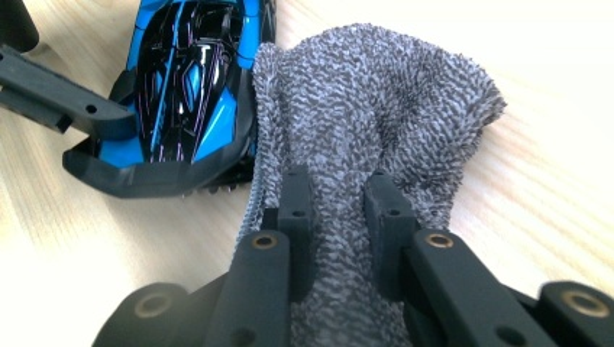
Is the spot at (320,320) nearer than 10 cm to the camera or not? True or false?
True.
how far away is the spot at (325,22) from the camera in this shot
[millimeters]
~166 mm.
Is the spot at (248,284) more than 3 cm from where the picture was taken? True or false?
True.
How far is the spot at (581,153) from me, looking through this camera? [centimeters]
~11.9 cm.
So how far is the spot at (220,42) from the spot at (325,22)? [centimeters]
~6.5 cm.
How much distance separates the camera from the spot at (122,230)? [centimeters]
~13.3 cm.
